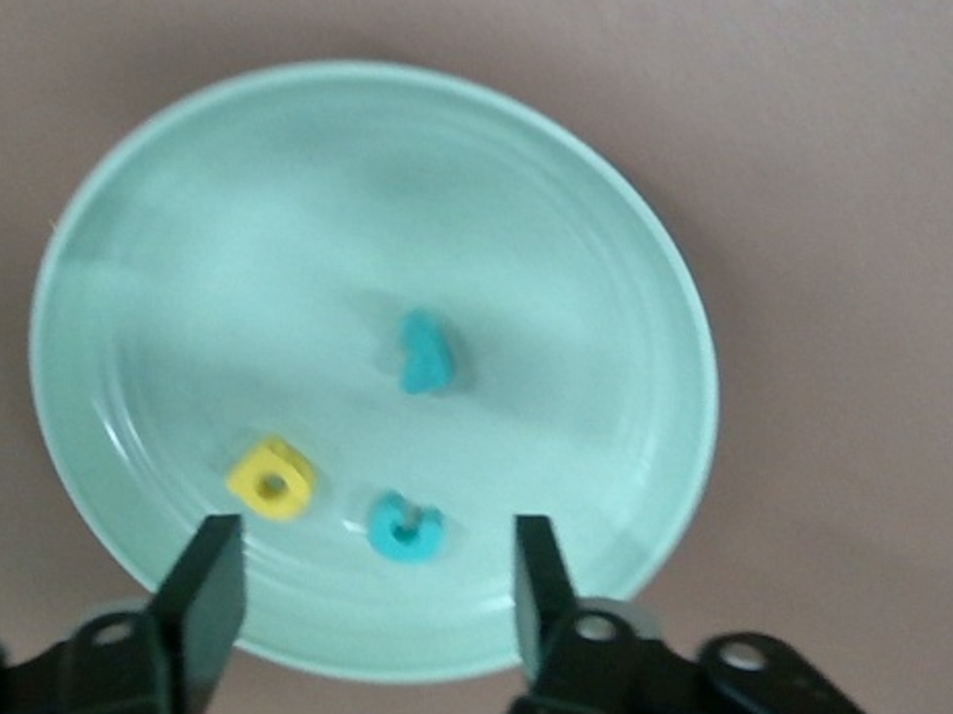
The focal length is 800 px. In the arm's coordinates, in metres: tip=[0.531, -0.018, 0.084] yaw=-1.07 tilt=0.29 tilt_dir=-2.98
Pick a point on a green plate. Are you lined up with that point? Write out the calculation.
Green plate: at (243, 254)
Spot straight below the gripper: (419, 356)
Error right in the image ≈ -0.053 m
Error up in the image ≈ 0.032 m
Image right, in the arm's axes = (cos(yaw), sin(yaw)) = (cos(-1.07), sin(-1.07)) = (0.480, -0.877)
Image up, in the arm's axes = (-sin(yaw), cos(yaw)) = (0.877, 0.480)
Move = error right × image right + error up × image up = -0.053 × (0.480, -0.877) + 0.032 × (0.877, 0.480) = (0.003, 0.062) m
Target = tip + move = (0.531, -0.018) + (0.003, 0.062) = (0.534, 0.044) m
Length of the move = √(0.003² + 0.062²) = 0.062 m
Lined up (within 0.02 m)? 0.062 ≥ 0.02, so no
